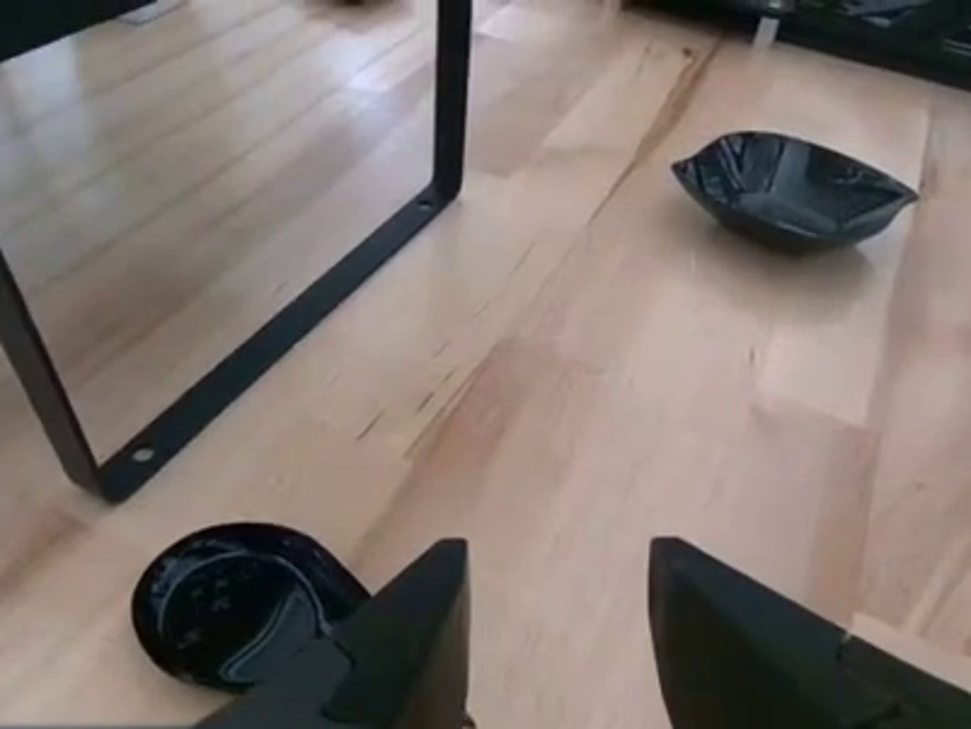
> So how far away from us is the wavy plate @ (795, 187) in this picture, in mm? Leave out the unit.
361
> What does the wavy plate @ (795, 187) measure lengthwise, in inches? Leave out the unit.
4
